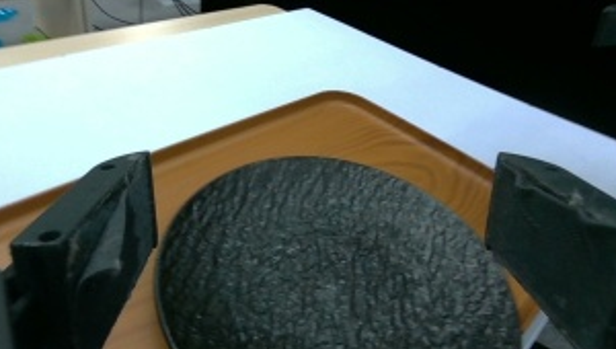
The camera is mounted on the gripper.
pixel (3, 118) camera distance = 361 mm.
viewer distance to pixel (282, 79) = 499 mm.
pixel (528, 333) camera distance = 274 mm.
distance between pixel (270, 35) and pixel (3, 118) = 343 mm.
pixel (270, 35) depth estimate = 595 mm.
